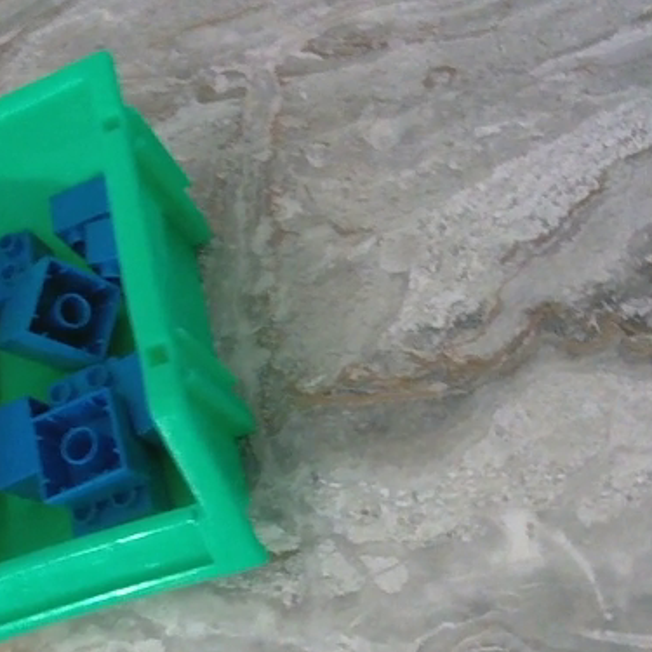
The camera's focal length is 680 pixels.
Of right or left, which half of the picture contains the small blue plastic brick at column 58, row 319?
left
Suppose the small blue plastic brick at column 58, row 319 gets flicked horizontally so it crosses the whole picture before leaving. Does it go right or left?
right
